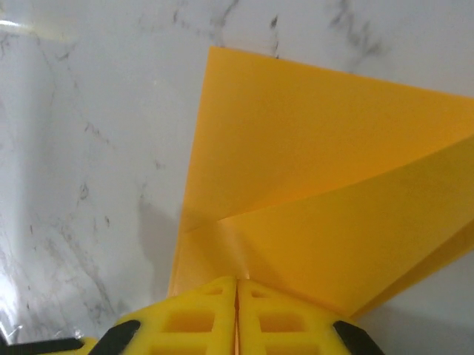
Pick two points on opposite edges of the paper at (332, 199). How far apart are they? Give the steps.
Physical size: about 5.5 cm
Edge pixels: (315, 302), (353, 76)
Size in the image = sqrt((353 - 315)^2 + (302 - 76)^2) = 229 px
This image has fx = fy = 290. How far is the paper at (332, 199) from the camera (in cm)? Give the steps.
Distance from the camera = focal length * physical size / size in the image = 290 * 5.5 / 229 = 7.0 cm
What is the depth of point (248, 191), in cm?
8.3
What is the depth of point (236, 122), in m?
0.08
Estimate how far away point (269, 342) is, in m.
0.06
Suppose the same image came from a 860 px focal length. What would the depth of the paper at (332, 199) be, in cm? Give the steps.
Distance from the camera = focal length * physical size / size in the image = 860 * 5.5 / 229 = 20.7 cm
